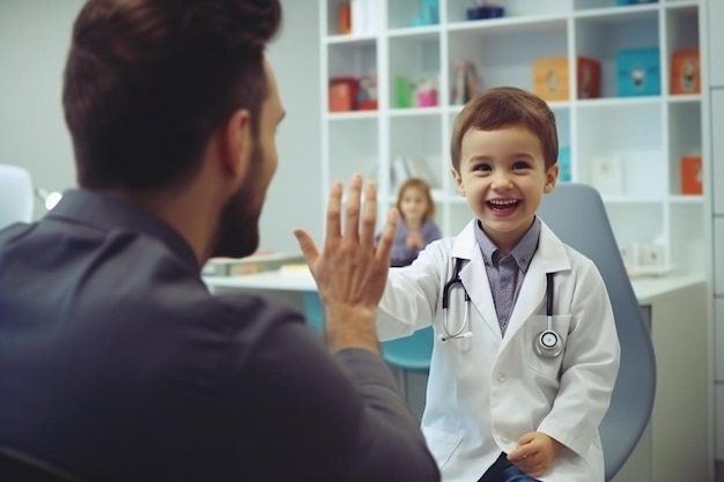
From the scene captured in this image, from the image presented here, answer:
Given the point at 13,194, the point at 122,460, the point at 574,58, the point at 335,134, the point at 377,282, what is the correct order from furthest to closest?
1. the point at 335,134
2. the point at 574,58
3. the point at 13,194
4. the point at 377,282
5. the point at 122,460

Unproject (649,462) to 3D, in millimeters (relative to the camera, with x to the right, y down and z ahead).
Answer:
(734, 567, 2689)

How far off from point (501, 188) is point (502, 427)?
0.39m

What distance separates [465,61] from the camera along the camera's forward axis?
512cm

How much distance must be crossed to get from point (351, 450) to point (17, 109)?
6467 mm

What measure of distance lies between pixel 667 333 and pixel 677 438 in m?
0.31

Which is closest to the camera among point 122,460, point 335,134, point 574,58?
point 122,460

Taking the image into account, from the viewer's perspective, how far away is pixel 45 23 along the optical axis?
6.79 meters

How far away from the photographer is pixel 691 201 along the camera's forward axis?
4.32 meters

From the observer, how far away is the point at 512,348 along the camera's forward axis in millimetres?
1713

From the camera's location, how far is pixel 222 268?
406cm

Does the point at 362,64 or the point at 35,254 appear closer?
the point at 35,254

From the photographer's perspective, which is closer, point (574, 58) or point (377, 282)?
point (377, 282)

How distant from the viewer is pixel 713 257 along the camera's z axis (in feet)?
11.1

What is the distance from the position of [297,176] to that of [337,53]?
2.72 ft

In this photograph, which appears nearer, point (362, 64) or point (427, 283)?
point (427, 283)

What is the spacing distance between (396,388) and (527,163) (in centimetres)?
76

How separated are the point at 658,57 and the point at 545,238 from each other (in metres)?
2.98

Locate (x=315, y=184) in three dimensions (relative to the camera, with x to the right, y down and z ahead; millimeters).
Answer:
(-264, -319, 5934)

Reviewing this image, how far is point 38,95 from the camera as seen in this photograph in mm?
6836

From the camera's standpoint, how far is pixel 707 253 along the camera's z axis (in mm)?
3393

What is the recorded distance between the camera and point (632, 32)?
4.79 metres

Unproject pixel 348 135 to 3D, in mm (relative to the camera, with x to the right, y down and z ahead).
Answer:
(-70, -553, 5531)
